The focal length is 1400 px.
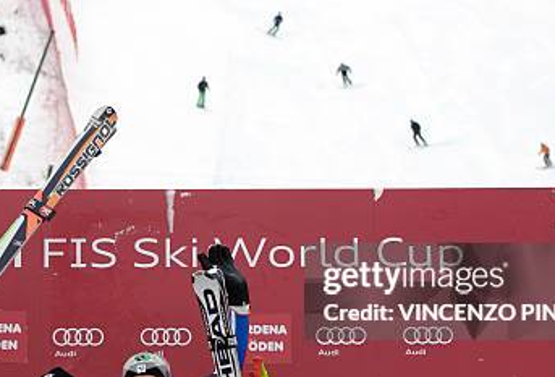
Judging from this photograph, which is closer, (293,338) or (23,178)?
(293,338)

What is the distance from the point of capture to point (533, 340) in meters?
7.26

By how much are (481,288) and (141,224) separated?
177 cm

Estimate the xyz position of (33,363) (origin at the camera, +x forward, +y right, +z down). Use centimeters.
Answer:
(713, -125, 89)

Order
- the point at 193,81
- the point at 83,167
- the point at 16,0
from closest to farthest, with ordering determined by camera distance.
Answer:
the point at 83,167
the point at 193,81
the point at 16,0

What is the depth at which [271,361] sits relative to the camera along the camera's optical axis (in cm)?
717

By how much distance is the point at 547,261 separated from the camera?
726 cm

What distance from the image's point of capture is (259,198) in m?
7.21

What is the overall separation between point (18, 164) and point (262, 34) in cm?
728

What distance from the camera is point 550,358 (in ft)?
23.9

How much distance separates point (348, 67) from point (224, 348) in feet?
89.6

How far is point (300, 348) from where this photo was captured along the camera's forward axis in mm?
7201

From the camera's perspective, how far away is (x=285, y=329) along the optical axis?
284 inches

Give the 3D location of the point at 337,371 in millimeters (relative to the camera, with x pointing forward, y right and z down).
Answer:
(7210, 305, 935)

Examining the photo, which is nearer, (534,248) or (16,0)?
(534,248)

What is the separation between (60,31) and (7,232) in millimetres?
29472

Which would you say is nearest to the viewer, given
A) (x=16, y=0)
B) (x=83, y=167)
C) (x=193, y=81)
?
(x=83, y=167)

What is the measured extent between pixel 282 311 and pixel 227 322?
122 cm

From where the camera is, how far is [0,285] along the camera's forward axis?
7154mm

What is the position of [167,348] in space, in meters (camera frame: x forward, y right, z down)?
(7.17, -0.56, 0.82)

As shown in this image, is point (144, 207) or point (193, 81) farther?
point (193, 81)

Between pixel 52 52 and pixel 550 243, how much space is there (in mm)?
30821

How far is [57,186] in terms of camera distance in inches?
257
